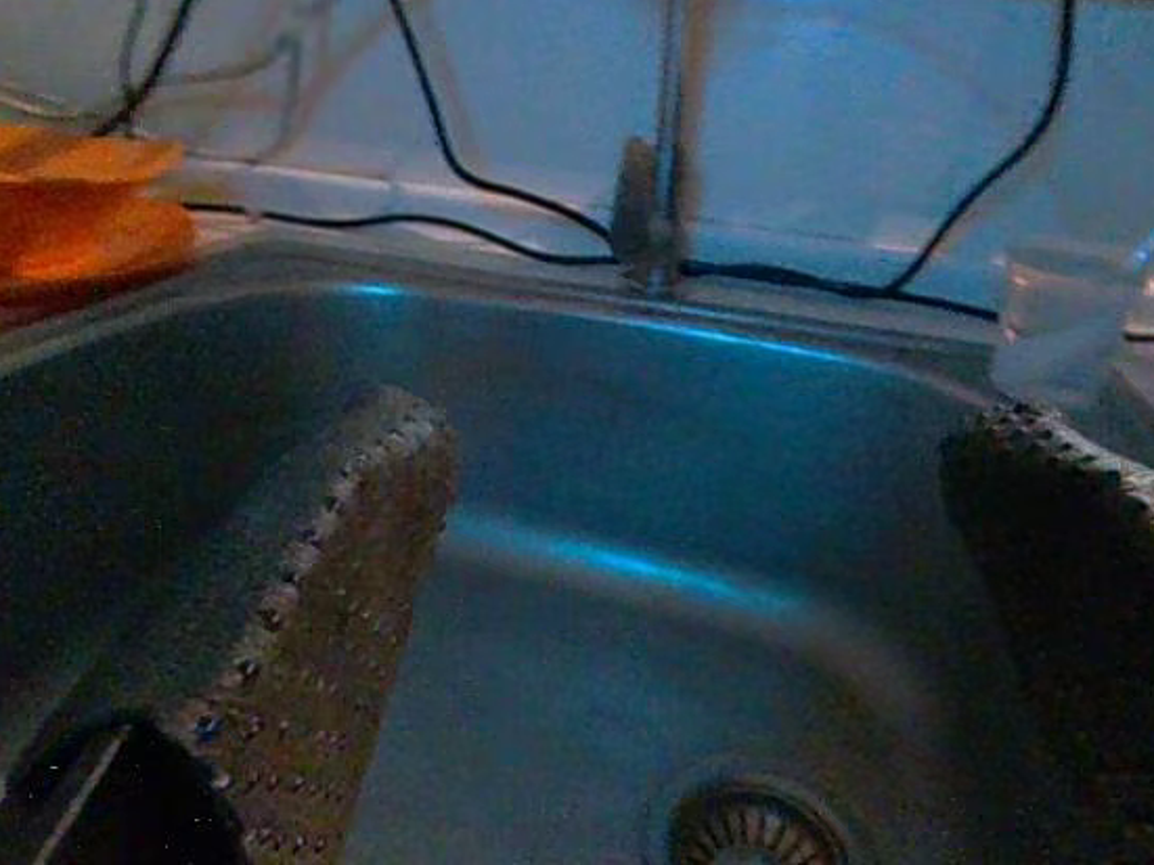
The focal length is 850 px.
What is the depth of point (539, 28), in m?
0.51
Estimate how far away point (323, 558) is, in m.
0.07
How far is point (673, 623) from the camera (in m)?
0.48
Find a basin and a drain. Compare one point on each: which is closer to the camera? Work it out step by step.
Basin: at (704, 602), depth ≈ 48.7 cm
Drain: at (727, 824), depth ≈ 38.9 cm
Compare the depths: 38.9 < 48.7
Closer to the camera: drain
